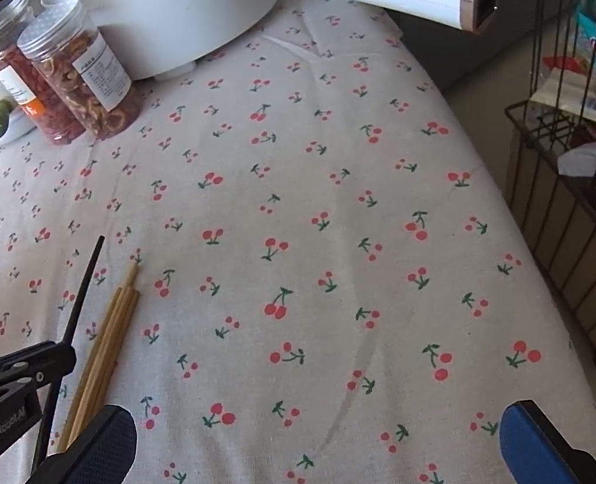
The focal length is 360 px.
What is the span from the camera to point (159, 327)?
23.4 centimetres

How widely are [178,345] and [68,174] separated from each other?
0.21 m

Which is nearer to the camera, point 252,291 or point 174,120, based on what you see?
point 252,291

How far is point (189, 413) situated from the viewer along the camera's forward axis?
0.662 ft

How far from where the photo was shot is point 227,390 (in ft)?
0.67

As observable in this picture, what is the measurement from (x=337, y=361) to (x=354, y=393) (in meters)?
0.02

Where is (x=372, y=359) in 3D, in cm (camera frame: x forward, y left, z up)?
(19.5, -3.5, -5.5)

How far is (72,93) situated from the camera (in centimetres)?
29.7

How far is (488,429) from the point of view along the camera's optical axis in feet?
0.53

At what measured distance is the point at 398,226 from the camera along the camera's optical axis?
0.23 metres

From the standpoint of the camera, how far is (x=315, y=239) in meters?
0.24

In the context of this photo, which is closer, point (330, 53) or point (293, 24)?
point (330, 53)

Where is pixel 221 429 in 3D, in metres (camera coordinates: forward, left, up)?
(0.194, 0.038, -0.091)

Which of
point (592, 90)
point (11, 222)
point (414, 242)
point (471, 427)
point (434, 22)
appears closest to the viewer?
point (471, 427)

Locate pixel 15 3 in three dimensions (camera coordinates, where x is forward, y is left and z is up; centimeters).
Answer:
(25.0, 22.7, 19.5)

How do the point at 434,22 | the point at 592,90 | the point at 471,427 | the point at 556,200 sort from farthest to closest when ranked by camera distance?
the point at 434,22
the point at 556,200
the point at 592,90
the point at 471,427

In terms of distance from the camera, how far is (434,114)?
0.27m

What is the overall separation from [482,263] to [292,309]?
101 millimetres

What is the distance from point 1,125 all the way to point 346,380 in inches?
14.36

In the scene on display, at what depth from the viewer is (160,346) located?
0.23m

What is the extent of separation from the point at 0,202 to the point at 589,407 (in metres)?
0.47

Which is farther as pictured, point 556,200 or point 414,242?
point 556,200

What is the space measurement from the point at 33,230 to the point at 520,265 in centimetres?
35.0
